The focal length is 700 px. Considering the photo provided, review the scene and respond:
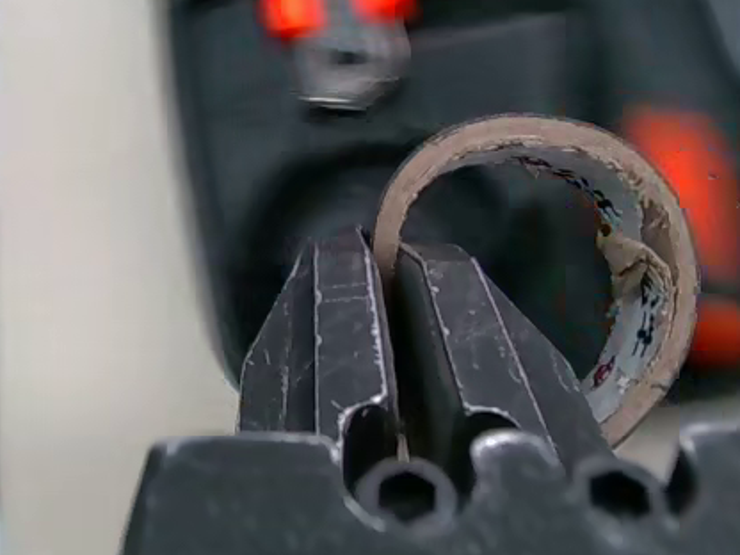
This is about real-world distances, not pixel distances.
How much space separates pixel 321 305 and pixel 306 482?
2.5 cm

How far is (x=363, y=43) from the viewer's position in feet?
0.497

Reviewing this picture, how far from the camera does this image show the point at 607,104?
0.142 m

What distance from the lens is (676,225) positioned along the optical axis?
9.6 centimetres

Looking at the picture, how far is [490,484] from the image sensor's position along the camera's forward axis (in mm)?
52

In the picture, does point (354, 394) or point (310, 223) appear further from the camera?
point (310, 223)

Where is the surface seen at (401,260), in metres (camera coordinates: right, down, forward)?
(0.004, -0.002, 0.090)

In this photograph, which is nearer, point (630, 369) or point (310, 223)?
point (630, 369)

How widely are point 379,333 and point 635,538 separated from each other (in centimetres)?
3.0

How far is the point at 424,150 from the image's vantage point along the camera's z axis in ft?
0.323

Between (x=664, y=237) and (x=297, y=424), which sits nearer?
(x=297, y=424)

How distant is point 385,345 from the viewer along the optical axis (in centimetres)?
6.8

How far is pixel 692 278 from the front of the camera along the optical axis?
0.096 meters

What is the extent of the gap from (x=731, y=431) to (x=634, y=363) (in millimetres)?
44

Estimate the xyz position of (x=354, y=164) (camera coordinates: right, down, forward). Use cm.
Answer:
(-0.3, -2.4, 14.8)

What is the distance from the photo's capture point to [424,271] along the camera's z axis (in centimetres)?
8.1

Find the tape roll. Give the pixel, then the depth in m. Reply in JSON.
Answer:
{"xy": [607, 255], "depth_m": 0.118}
